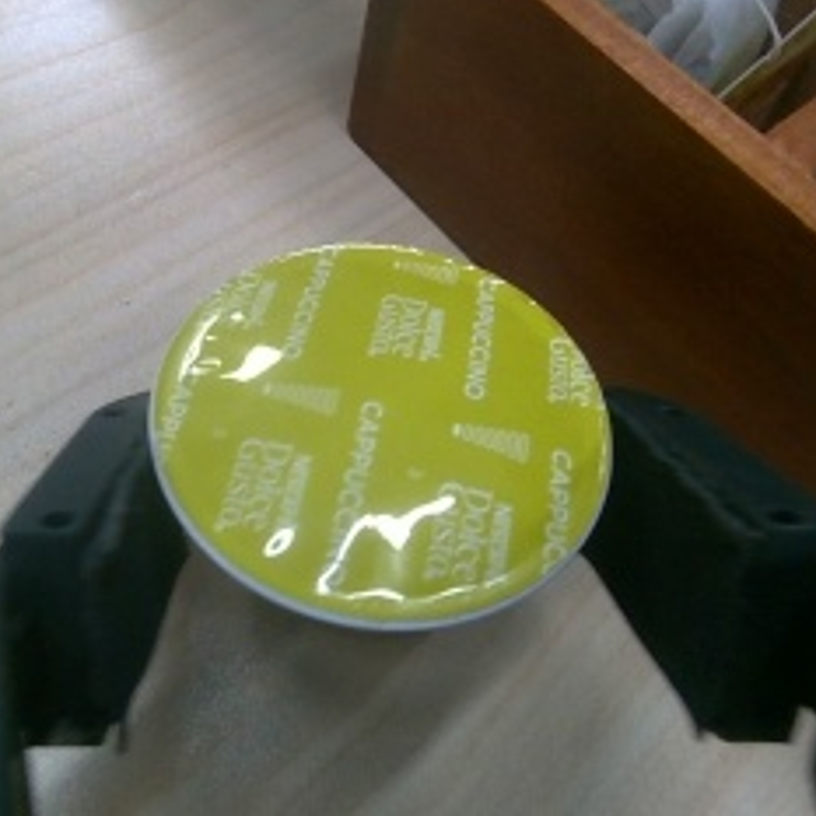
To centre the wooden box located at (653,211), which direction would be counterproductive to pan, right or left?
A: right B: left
B
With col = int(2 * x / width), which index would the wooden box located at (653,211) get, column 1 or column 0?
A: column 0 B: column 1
B
